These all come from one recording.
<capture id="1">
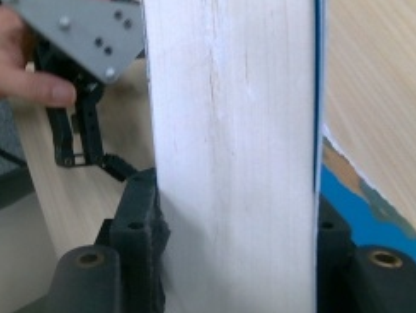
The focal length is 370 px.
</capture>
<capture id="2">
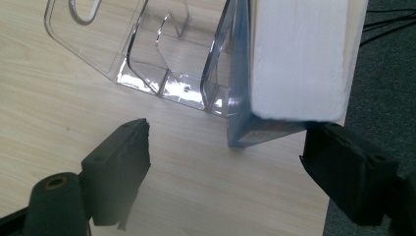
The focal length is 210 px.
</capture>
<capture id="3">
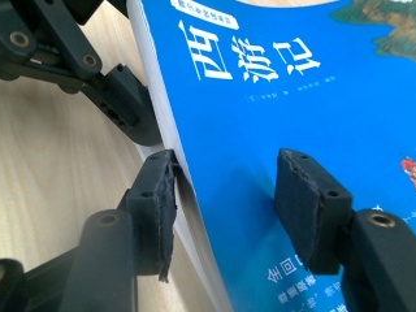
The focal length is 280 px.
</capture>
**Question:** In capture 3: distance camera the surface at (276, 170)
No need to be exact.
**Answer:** approximately 10 centimeters

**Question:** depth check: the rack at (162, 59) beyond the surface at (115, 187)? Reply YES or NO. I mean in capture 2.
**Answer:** YES

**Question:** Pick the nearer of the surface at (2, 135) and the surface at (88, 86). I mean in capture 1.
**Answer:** the surface at (88, 86)

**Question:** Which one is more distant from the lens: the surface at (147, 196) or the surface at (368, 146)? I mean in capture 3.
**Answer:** the surface at (368, 146)

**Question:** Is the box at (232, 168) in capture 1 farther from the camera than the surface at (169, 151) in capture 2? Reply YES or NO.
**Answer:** NO

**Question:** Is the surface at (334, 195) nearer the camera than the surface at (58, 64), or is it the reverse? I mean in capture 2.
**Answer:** the surface at (334, 195)

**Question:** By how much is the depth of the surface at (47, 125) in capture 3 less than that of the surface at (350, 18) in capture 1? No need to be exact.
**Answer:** 19 centimeters

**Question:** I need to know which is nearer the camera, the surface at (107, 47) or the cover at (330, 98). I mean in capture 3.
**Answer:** the cover at (330, 98)

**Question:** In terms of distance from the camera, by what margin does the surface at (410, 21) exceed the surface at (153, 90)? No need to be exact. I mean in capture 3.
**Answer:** approximately 8 centimeters

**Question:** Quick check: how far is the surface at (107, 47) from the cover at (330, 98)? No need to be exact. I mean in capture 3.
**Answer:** approximately 16 centimeters

